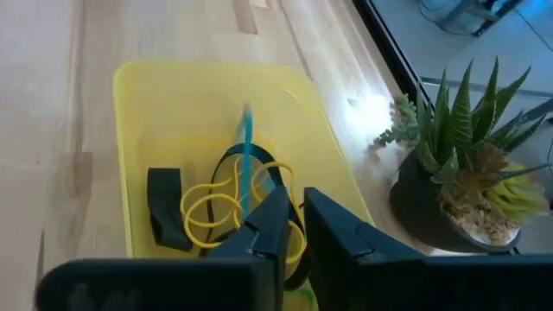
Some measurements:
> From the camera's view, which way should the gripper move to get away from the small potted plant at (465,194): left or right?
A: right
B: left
B
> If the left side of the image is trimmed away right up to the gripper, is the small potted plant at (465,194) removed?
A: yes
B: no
B
